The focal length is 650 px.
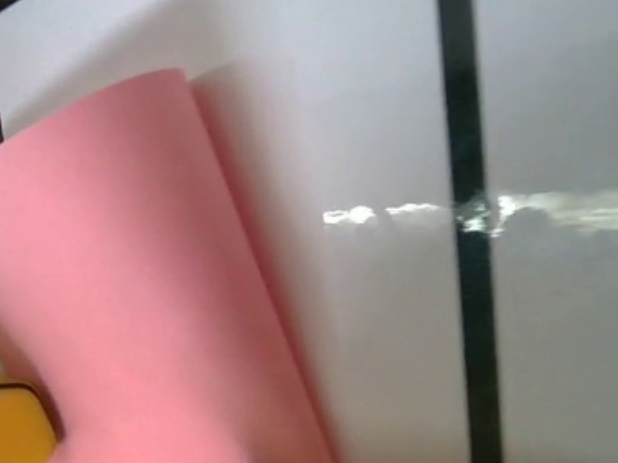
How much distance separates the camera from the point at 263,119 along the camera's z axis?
0.084 metres

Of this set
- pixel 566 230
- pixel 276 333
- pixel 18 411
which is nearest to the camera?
pixel 566 230

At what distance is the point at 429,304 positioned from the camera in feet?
0.238

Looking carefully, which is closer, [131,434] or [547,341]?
[547,341]

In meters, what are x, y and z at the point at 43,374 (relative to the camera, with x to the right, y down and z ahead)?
(-0.052, 0.028, 0.119)

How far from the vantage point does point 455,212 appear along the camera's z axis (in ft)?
0.229

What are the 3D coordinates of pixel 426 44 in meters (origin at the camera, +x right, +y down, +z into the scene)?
(0.012, -0.019, 0.070)

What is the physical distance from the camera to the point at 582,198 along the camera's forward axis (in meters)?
0.062

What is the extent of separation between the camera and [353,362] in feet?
0.262

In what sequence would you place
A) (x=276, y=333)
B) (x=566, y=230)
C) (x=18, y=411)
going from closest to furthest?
(x=566, y=230) < (x=276, y=333) < (x=18, y=411)

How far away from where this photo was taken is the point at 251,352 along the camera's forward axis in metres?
0.085

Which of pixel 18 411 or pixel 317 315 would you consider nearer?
pixel 317 315

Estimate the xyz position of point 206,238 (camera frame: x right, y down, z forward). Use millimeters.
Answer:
(-14, 1, 86)

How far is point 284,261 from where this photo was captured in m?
0.085

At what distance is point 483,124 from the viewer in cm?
6.7

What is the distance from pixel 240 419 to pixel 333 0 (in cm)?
5.5

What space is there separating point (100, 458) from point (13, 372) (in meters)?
0.036

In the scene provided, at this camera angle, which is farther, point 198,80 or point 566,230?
point 198,80

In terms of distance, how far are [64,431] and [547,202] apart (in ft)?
0.331

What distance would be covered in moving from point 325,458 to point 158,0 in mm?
68

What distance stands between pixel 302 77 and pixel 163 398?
0.051 m

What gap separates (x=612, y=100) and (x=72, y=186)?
0.225 ft

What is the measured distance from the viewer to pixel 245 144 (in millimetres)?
87
